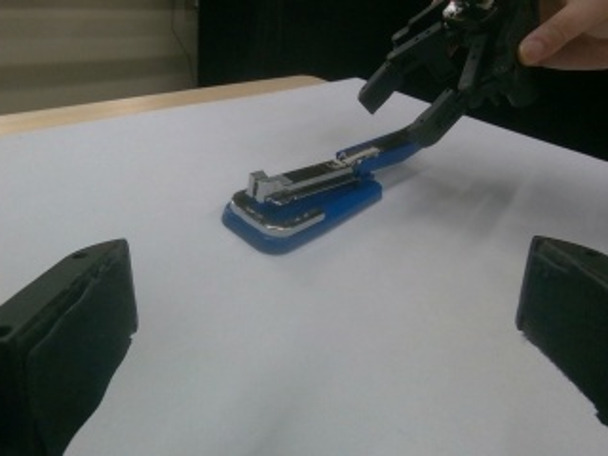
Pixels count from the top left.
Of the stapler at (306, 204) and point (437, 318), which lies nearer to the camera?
Point (437, 318).
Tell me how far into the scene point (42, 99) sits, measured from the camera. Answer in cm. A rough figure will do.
About 132 cm.
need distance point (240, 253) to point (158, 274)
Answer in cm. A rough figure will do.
About 5 cm.
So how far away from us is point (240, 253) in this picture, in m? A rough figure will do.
About 0.25 m.
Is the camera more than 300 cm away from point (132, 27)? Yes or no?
No.
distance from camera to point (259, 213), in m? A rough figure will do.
About 0.26 m.
